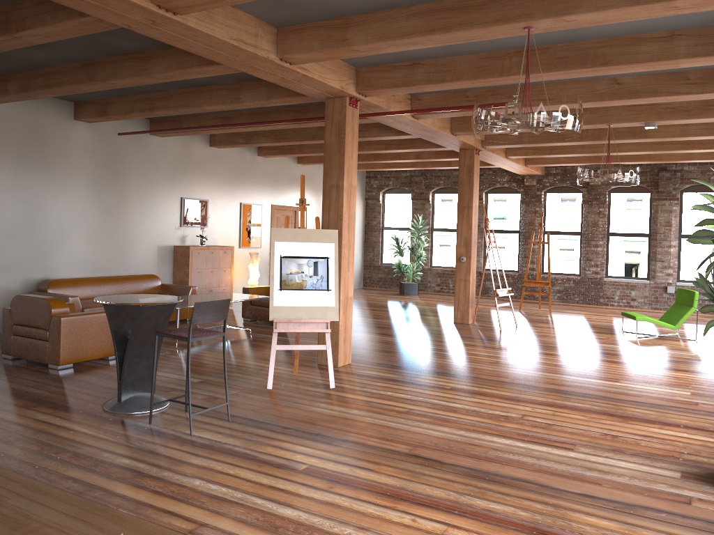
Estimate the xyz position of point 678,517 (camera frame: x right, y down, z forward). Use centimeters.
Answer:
(180, 156, 345)

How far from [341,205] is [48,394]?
3.47 meters

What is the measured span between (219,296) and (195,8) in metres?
5.18

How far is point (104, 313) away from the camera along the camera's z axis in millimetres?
6916

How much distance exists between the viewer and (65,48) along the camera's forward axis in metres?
6.52

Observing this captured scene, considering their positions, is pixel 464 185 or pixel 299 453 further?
pixel 464 185

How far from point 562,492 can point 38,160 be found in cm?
825

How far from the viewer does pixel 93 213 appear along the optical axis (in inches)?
384

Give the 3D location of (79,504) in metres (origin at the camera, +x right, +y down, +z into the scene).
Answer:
(-0.97, 0.93, 2.17)

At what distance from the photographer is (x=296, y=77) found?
6.21 metres

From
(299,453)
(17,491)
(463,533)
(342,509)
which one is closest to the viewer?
(17,491)

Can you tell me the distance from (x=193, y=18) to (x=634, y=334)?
342 inches

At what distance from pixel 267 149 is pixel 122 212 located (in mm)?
3764

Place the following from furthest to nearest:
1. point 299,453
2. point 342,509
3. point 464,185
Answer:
1. point 464,185
2. point 299,453
3. point 342,509

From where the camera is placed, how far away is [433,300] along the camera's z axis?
48.1ft

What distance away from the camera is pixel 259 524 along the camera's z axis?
3.22 meters

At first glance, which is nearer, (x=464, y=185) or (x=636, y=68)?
(x=636, y=68)

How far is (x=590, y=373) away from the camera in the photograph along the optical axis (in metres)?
7.16

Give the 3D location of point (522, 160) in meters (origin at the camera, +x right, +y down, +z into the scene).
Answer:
(3.52, -1.67, 13.14)

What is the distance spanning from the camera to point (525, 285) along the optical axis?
1307cm

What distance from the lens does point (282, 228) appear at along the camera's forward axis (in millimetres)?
6348

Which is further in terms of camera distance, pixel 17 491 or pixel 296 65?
pixel 296 65

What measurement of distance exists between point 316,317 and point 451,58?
2988 millimetres
